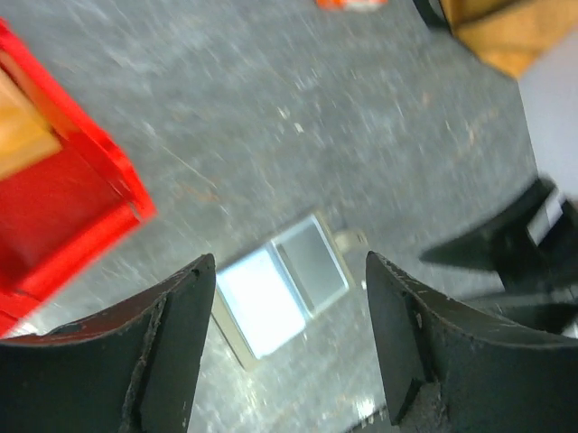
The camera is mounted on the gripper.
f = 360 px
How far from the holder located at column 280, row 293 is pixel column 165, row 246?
12.3cm
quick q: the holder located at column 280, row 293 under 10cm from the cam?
no
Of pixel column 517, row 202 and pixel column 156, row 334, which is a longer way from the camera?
pixel column 517, row 202
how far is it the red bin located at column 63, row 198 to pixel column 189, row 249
11.1cm
